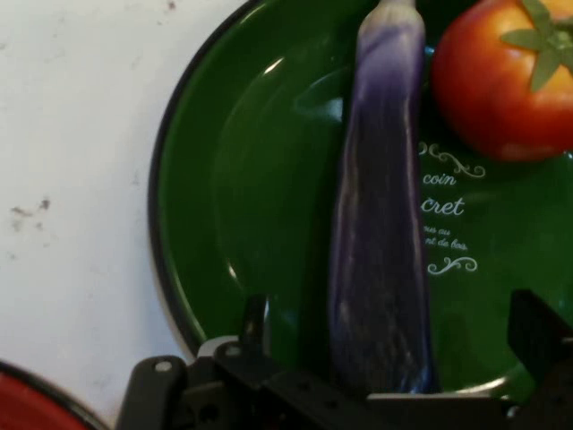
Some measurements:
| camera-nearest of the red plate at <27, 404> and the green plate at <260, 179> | The red plate. |
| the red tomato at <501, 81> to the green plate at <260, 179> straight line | 11 cm. |
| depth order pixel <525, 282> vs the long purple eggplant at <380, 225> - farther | Pixel <525, 282>. |
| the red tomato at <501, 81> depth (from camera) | 21 cm. |
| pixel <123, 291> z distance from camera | 23 cm. |
